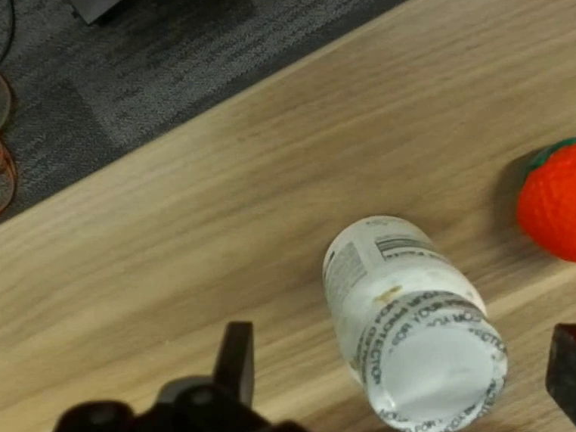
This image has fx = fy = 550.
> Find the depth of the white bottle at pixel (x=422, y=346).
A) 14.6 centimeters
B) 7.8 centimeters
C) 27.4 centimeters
A
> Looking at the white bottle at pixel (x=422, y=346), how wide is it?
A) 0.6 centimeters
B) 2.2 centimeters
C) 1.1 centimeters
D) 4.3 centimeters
D
